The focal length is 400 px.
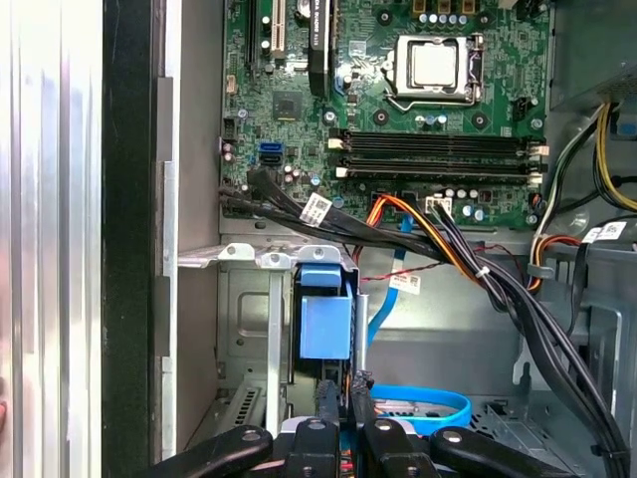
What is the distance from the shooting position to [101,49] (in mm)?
142

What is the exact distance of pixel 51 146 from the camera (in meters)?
0.319

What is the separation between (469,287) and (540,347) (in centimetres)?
11.4

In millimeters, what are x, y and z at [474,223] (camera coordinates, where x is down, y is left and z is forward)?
(-16, -120, 301)

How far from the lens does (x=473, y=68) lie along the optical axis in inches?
11.50

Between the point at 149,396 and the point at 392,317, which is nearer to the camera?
the point at 149,396

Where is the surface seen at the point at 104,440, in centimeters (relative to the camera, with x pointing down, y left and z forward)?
(7.5, 8.2, 14.9)

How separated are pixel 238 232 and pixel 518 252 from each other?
219 mm

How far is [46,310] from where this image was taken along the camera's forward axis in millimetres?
327

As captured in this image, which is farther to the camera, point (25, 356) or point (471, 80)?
point (25, 356)

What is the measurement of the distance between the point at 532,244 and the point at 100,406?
28.6cm

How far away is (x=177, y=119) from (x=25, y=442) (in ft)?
1.128

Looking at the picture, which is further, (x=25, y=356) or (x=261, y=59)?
(x=25, y=356)

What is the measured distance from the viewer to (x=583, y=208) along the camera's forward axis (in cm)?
30.7

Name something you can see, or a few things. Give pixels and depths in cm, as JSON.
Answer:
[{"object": "disk", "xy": [325, 320], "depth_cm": 16.4}, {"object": "motherboard", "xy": [398, 90], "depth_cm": 29.1}]

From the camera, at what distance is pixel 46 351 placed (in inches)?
12.95

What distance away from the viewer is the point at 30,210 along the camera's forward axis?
0.322m

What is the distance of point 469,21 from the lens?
29.2 centimetres
